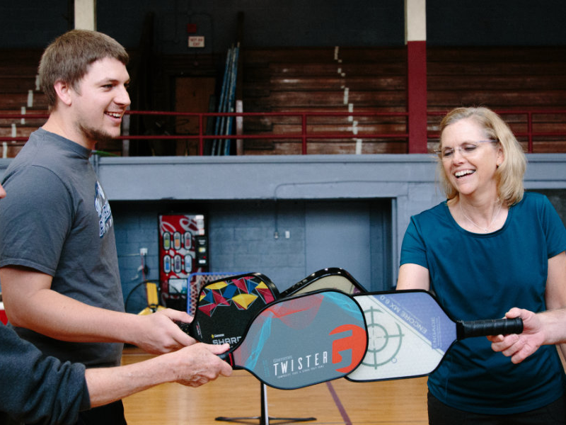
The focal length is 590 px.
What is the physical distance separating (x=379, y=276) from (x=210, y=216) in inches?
92.0

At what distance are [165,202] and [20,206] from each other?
6.42 m

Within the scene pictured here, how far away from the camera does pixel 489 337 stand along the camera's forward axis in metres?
1.43

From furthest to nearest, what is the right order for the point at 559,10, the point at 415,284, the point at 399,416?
the point at 559,10
the point at 399,416
the point at 415,284

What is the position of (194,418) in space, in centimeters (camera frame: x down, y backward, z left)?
(147, -422, 63)

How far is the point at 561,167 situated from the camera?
22.0 ft

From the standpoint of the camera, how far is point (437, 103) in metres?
8.91

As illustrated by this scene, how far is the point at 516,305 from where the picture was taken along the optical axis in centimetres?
155

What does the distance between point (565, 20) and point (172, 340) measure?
381 inches

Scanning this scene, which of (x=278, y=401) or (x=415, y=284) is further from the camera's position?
(x=278, y=401)

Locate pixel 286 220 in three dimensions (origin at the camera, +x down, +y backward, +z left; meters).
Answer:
(0.11, -7.63, -0.04)

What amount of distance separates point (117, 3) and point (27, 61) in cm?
167

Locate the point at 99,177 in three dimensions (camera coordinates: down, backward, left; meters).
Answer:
(-0.41, -6.98, 2.14)

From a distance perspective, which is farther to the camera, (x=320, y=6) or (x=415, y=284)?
(x=320, y=6)

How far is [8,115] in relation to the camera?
282 inches

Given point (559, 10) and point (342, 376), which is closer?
point (342, 376)

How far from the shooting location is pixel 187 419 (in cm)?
420

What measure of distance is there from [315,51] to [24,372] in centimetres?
870

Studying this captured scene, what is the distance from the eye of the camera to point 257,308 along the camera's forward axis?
160 centimetres

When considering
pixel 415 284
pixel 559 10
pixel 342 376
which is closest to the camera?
pixel 342 376

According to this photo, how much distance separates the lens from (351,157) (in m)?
6.88

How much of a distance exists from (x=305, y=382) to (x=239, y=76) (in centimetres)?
748

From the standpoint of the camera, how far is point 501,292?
153 centimetres
